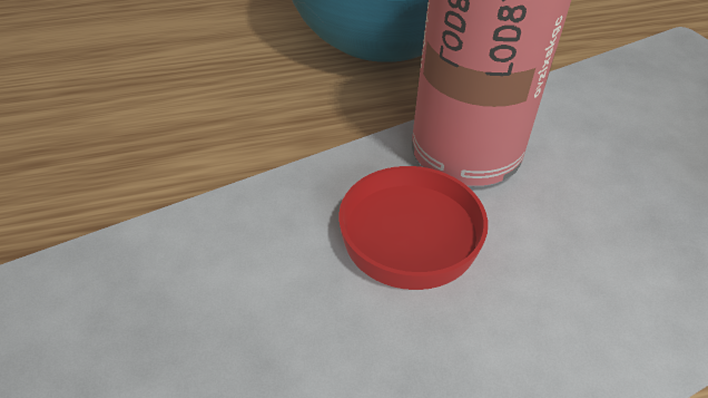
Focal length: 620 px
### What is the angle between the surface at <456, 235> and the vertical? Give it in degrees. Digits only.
90

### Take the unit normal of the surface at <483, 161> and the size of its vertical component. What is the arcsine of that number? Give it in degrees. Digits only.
0

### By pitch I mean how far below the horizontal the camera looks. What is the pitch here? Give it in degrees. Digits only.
46

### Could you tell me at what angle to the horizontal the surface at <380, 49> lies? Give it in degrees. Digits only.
59

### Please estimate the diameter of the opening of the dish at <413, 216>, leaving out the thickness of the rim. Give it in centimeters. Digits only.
7.2

